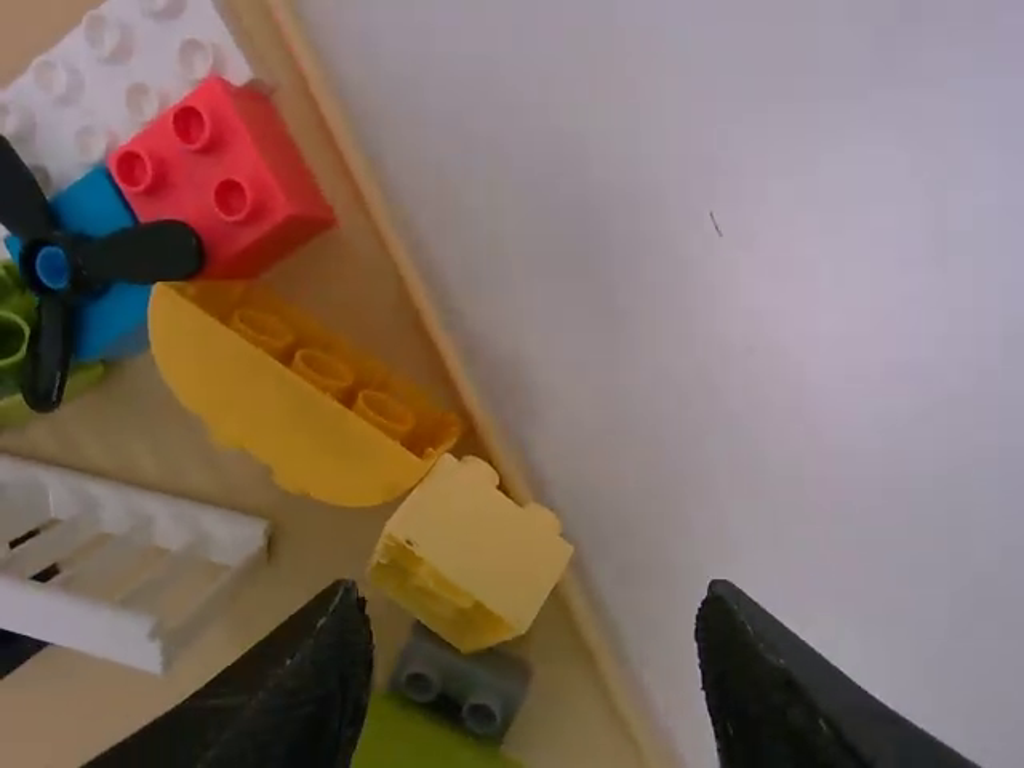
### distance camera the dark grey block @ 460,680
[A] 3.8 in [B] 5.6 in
[B]

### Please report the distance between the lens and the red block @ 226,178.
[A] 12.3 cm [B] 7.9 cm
[A]

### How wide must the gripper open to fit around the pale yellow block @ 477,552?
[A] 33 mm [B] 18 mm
[A]

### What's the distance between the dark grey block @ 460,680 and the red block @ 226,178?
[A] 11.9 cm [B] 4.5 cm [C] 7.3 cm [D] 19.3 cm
[A]

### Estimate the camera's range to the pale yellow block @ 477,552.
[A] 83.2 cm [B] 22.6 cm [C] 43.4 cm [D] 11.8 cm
[D]

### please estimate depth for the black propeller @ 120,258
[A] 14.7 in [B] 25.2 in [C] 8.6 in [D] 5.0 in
[D]

